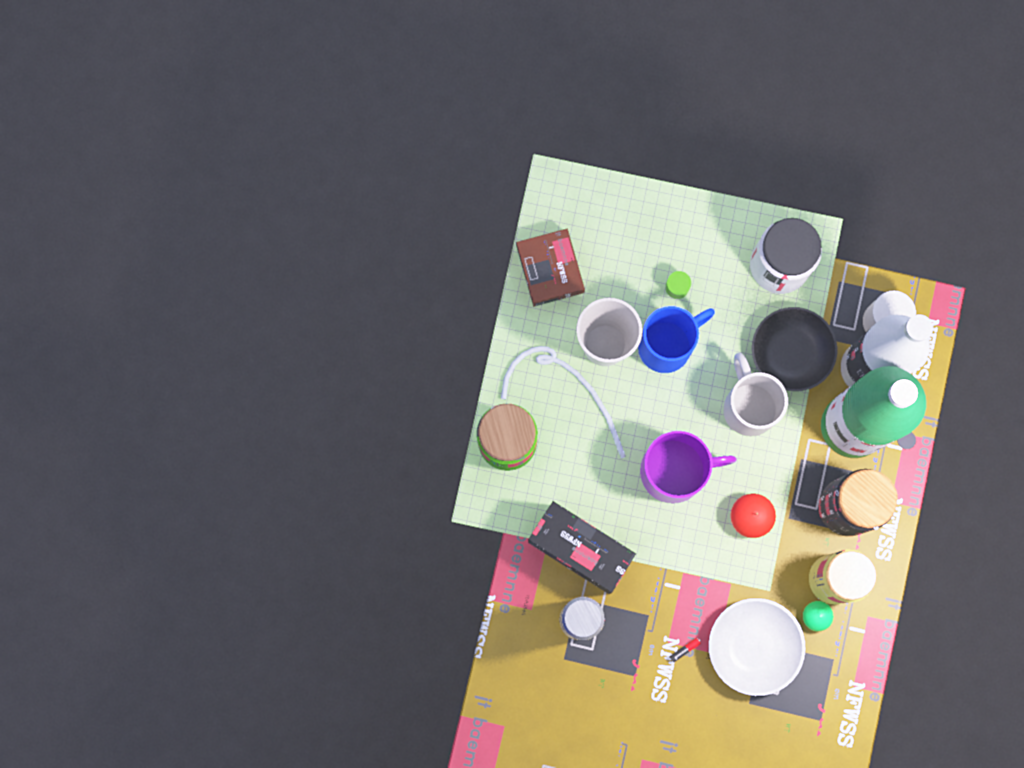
- I'd like the distance from the camera to the jar at (842,577). Use centimeters. Leave out the unit.
= 215
- For my depth test, please say which of the surface at (326,366) and the mug at (754,401) is the farther object.
= surface at (326,366)
- the depth at the surface at (525,662)? Use centimeters. Leave out the unit.
= 227
- Depth of the box at (581,547) from the viewer? Use centimeters. Leave out the unit.
= 222
- Find out if the surface at (624,561) is farther than 500cm from the camera
Answer yes or no.
= no
